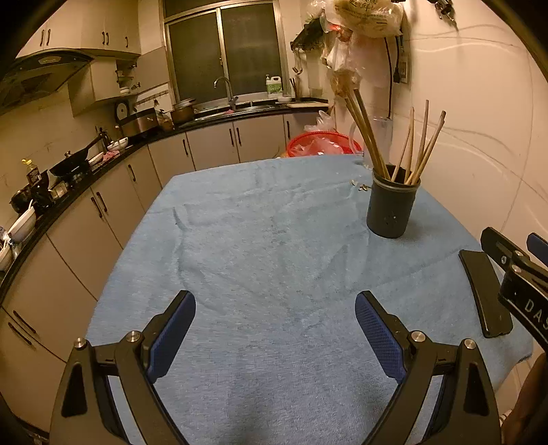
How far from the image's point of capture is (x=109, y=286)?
271 mm

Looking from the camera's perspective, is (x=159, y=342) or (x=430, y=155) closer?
(x=159, y=342)

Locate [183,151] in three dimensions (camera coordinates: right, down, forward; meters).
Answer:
(-0.691, -0.643, 1.433)

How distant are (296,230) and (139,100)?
224.9cm

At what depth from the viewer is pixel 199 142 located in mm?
1405

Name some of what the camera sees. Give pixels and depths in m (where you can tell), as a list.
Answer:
- chopsticks [409, 149]
- dark holder [392, 209]: 0.274 m
- desk [240, 239]: 0.339 m

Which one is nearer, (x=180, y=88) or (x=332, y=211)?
(x=332, y=211)

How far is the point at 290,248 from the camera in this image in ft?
1.024

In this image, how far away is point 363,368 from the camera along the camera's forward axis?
0.533 ft

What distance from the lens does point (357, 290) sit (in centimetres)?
24.1

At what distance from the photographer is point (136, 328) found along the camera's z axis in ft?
0.704

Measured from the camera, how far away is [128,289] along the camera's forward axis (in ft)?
0.872

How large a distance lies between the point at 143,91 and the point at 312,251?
2.285 metres

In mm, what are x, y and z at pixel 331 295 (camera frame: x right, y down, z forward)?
(71, 74, 240)

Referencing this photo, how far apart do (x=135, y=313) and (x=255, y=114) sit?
57.29 inches

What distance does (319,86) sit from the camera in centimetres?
130.6

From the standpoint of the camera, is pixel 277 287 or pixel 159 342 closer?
pixel 159 342

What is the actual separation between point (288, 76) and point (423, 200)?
1.833m
